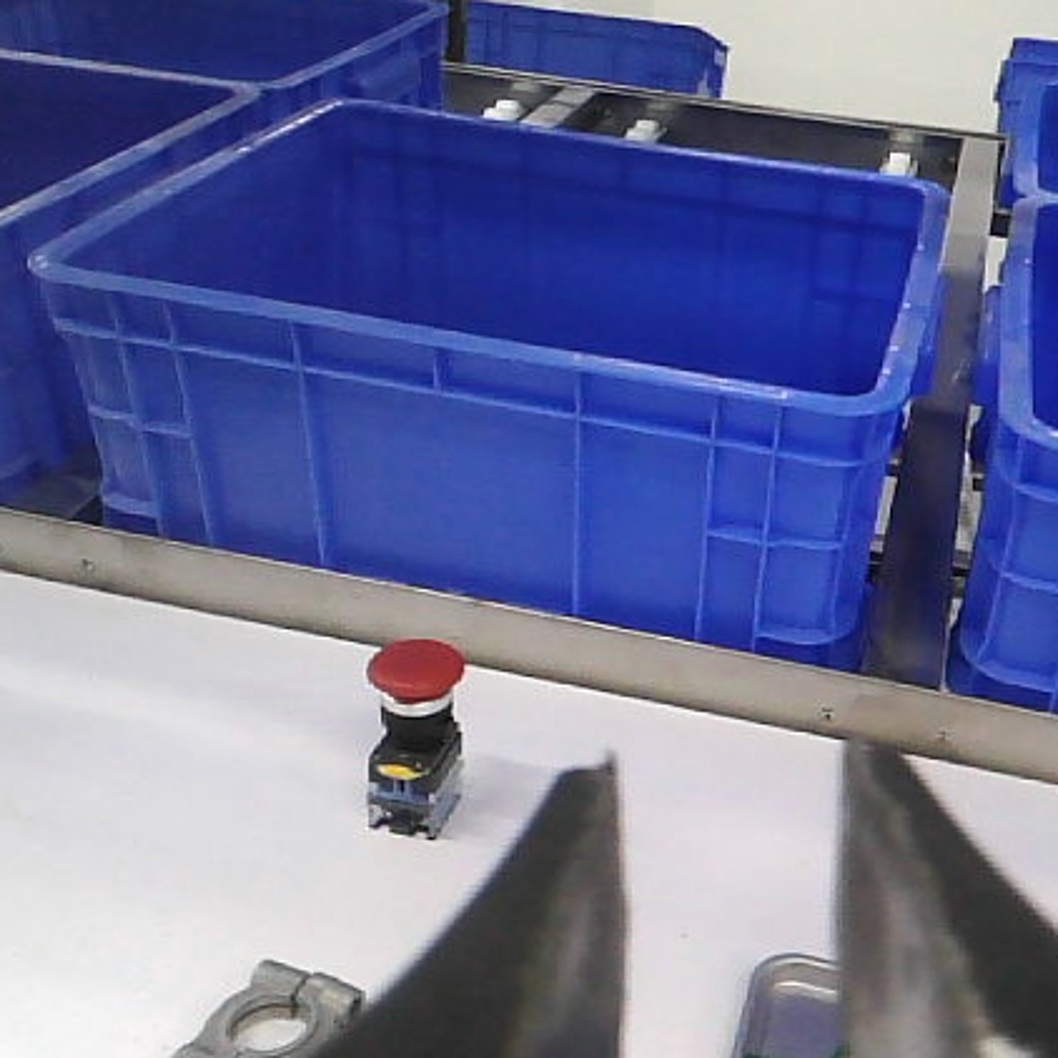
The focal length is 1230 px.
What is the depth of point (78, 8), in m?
1.173
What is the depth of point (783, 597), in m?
0.594
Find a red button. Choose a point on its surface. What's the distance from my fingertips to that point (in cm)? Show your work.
Where the fingertips would meet: at (738, 849), depth ~ 11.7 cm
Red button: at (409, 670), depth ~ 49.6 cm
Ahead = object depth - fingertip depth = 49.6 - 11.7 = 37.9 cm
Right of the fingertips ~ -12.2 cm
Down from the fingertips ~ 3.2 cm
Straight-line distance = sqrt(ahead**2 + right**2 + down**2) = sqrt(37.9**2 + (-12.2)**2 + 3.2**2) = 39.9 cm
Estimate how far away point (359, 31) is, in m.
1.116
